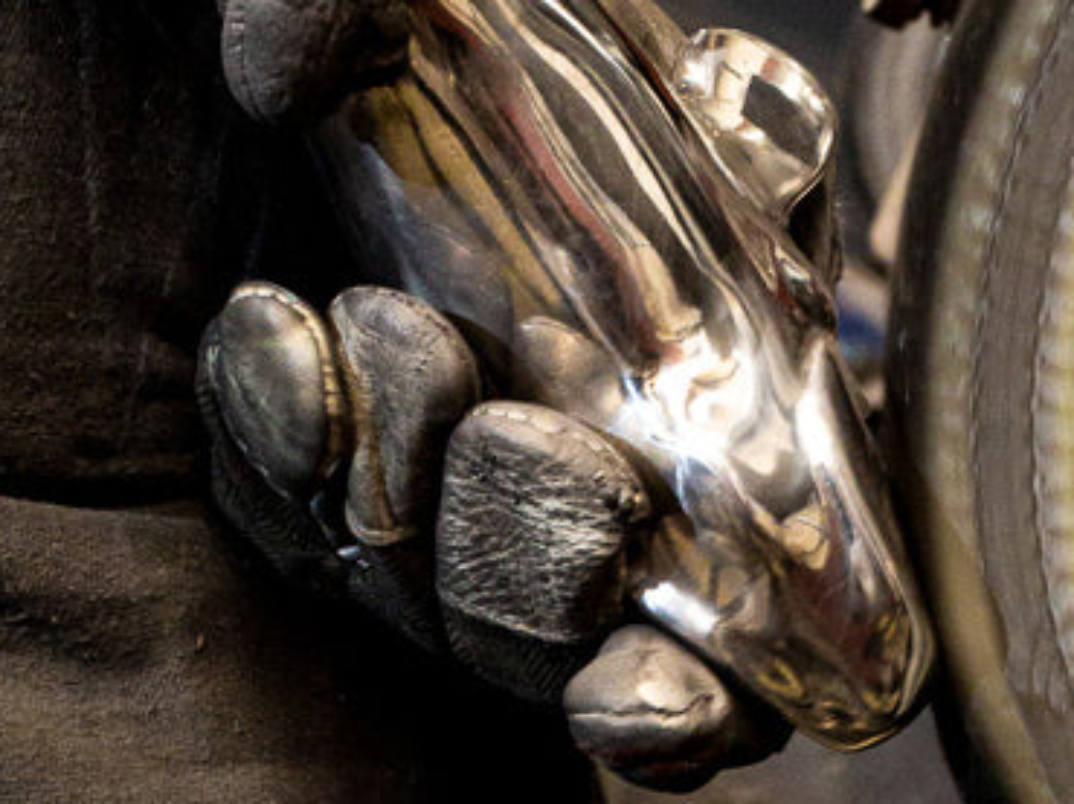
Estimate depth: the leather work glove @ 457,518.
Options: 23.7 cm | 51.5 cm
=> 51.5 cm
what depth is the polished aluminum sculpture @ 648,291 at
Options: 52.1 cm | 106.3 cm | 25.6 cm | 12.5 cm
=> 52.1 cm
